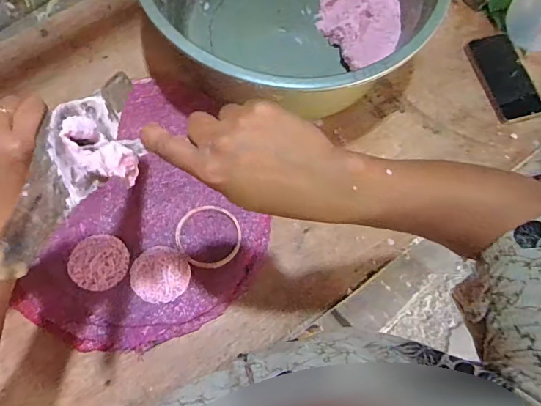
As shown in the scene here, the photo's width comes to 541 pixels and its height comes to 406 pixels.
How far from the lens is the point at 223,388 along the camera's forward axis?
378mm

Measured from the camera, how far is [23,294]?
59.0 centimetres

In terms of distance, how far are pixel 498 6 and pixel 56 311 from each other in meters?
0.830

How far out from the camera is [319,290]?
0.614 metres

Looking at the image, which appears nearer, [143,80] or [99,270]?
[99,270]

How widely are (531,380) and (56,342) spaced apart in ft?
1.737

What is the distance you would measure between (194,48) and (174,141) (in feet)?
0.847

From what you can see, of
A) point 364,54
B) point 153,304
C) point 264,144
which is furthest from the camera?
point 364,54

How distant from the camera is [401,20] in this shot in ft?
2.288

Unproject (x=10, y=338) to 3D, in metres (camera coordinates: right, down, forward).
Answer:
(-0.328, 0.171, 0.569)

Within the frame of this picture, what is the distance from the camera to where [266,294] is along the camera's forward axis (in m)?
0.608

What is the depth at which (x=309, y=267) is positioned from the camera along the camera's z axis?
0.633 meters

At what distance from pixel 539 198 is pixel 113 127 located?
1.235 feet

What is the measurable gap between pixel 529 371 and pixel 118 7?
77.2 centimetres

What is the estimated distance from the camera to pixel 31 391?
0.553 meters

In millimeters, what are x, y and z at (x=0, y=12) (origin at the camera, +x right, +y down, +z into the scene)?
(-486, -343, 813)

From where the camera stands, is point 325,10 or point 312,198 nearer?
point 312,198

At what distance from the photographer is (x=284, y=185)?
31.4cm

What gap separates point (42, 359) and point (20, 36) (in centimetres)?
51.1

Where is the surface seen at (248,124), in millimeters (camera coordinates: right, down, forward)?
(-15, -53, 307)

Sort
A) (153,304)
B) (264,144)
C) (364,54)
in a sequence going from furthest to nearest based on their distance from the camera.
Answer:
1. (364,54)
2. (153,304)
3. (264,144)

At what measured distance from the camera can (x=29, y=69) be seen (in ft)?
2.338

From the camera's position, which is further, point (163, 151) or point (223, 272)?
point (223, 272)
